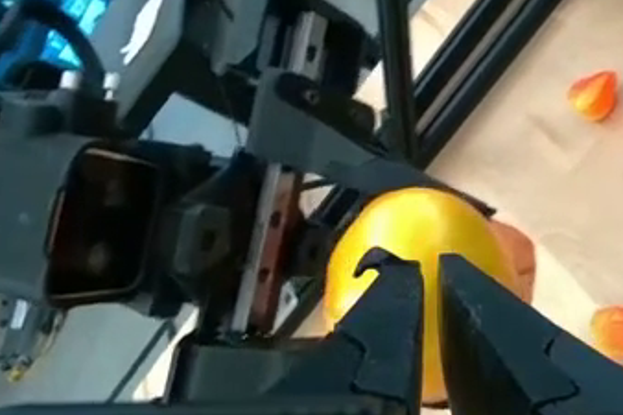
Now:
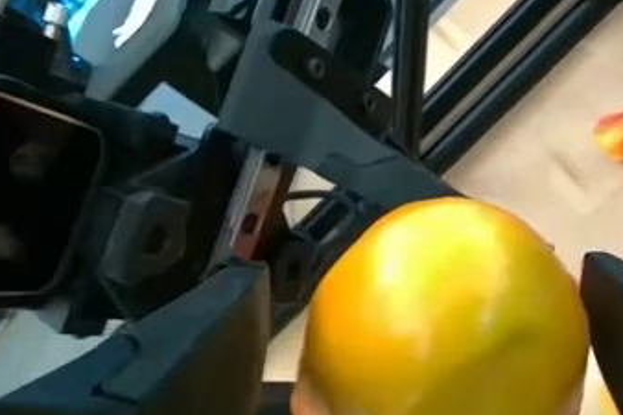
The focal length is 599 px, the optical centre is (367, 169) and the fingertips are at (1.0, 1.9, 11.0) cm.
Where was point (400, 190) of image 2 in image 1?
[385, 182]
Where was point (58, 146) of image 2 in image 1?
[128, 181]
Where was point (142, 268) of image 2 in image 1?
[202, 262]
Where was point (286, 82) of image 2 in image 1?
[290, 112]
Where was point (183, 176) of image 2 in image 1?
[221, 189]
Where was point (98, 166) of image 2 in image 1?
[158, 191]
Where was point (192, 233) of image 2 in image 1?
[234, 231]
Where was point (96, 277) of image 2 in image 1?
[166, 273]
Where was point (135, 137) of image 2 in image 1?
[181, 166]
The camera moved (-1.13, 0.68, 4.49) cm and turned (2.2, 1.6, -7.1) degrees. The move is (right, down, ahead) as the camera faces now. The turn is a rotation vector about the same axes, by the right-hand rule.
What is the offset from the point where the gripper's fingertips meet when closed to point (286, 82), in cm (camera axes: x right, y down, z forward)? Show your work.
In image 1: (290, 112)
Lens distortion: small
With the camera's turn undone = (290, 112) rotated by (-2.2, -1.6, 7.1) degrees = (279, 125)
Shift in y = 125 - 82 = 43 px
Pixels from centre = 125 - 169 = -44 px
Depth = (focal length × move down - pixels from centre × move ahead) / shift = (599 × 0.68 - (-44) × 4.49) / 43 = (407.32 - (-197.56)) / 43 = 604.88 / 43 = 14.1 cm
Right of the camera = (x - centre x) × depth / focal length = (286 - 367) × 14.1 / 599 = -1.9 cm
Down from the camera = (y - centre y) × depth / focal length = (82 - 169) × 14.1 / 599 = -2.0 cm
Offset = (right, down, depth) - fingertips = (-1.9, -2.0, 14.1) - (1.0, 1.9, 11.0) = (-2.9, -3.9, 3.1) cm
Between the fingers? no
